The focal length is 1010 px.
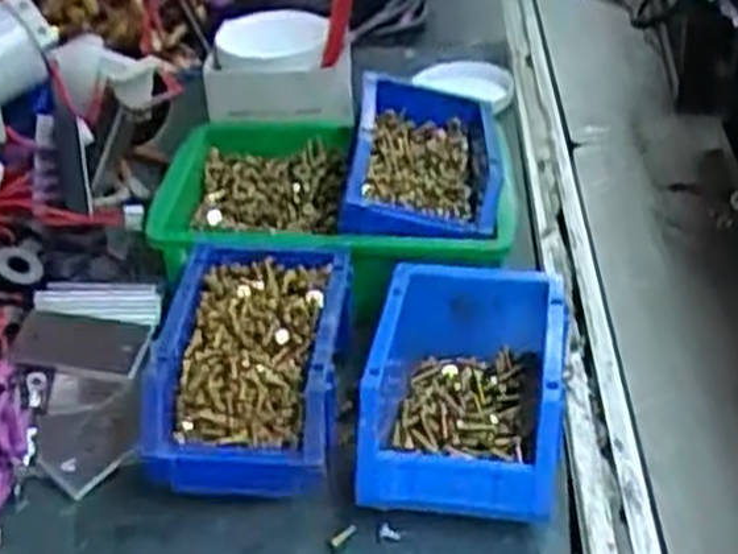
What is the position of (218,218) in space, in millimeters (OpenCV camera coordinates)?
(-113, -44, 760)

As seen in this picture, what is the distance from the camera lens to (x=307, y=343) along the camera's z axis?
605mm

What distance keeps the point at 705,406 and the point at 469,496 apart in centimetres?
22.3

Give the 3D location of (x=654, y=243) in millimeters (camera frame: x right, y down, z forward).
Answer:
(241, -28, 844)

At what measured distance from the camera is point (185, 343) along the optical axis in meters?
0.59

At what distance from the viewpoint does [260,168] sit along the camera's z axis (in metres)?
0.80

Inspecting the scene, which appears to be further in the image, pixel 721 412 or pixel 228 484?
pixel 721 412

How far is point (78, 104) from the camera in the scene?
32.44 inches

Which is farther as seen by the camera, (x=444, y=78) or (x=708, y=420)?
(x=444, y=78)

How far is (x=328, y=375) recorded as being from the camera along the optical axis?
0.56 meters

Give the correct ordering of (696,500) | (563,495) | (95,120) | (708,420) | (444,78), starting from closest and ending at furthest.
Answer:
(563,495), (696,500), (708,420), (95,120), (444,78)

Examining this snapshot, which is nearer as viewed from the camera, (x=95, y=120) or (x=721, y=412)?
(x=721, y=412)

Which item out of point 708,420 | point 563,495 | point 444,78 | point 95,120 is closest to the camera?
point 563,495

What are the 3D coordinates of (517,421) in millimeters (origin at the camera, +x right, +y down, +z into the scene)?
(87, 84, 587)

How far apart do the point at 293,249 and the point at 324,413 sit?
140 millimetres

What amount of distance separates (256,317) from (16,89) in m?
0.34

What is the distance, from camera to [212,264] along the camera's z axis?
25.04 inches

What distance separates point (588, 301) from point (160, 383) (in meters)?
0.36

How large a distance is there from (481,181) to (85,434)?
316mm

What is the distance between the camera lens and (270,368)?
23.46 inches

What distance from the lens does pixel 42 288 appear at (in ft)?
2.31

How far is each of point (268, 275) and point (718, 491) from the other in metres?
0.31

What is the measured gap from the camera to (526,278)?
0.63 m
